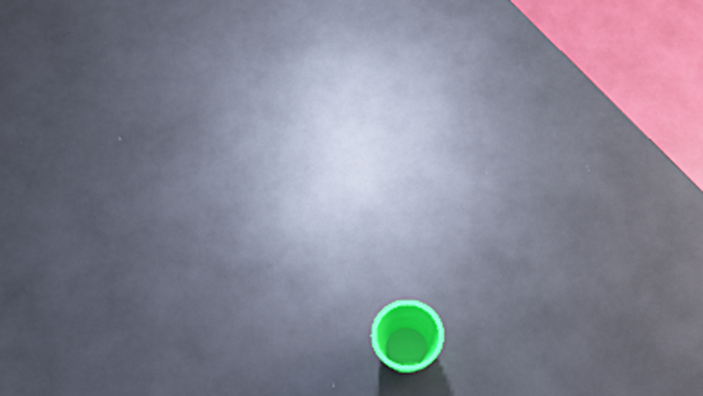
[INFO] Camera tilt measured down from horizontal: 69°
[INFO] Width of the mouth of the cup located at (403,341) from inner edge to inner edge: 0.05 metres
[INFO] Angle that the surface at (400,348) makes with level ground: 0°
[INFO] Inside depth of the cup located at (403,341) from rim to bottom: 0.05 metres
